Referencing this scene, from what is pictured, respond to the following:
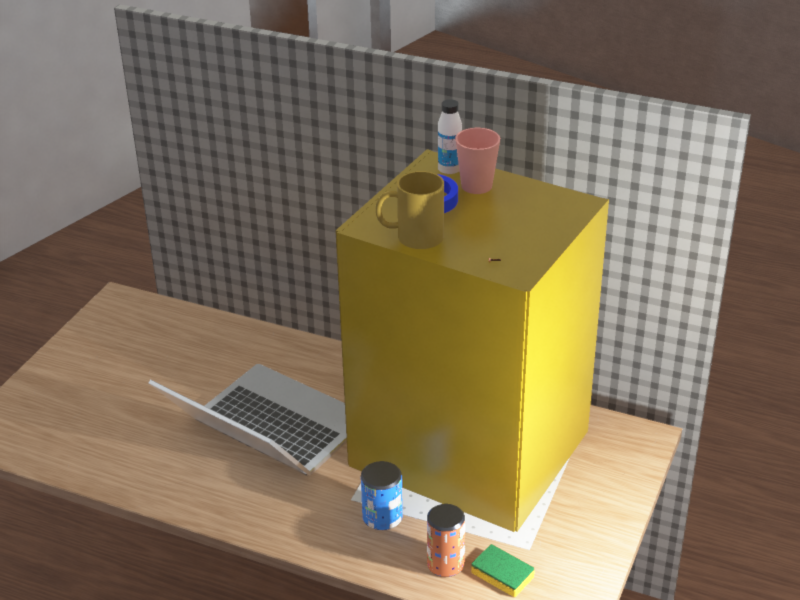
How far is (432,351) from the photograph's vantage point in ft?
7.452

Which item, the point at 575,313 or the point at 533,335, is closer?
the point at 533,335

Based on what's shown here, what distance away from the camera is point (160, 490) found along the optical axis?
2.514 m

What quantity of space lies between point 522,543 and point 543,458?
0.158 m

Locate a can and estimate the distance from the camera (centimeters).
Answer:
(445, 540), 226.9 centimeters

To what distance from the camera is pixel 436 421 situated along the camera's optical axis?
7.743 ft

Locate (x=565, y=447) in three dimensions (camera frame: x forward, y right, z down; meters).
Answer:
(2.523, 0.315, 0.281)

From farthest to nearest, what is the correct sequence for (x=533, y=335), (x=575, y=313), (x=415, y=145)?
(x=415, y=145), (x=575, y=313), (x=533, y=335)

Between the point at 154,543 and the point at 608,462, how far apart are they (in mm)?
1347

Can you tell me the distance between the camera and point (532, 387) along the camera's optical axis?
2242 mm

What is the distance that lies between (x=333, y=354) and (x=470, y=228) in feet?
2.282

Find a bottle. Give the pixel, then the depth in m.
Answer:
(448, 137), 2.345 m

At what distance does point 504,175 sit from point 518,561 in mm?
685

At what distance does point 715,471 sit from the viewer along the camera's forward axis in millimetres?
3553

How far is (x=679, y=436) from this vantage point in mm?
2618

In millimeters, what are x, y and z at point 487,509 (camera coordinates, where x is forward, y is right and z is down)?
(2414, 160, 382)

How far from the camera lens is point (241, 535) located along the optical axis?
2.417m

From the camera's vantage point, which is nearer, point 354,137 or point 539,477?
point 539,477

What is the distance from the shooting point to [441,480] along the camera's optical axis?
2438mm
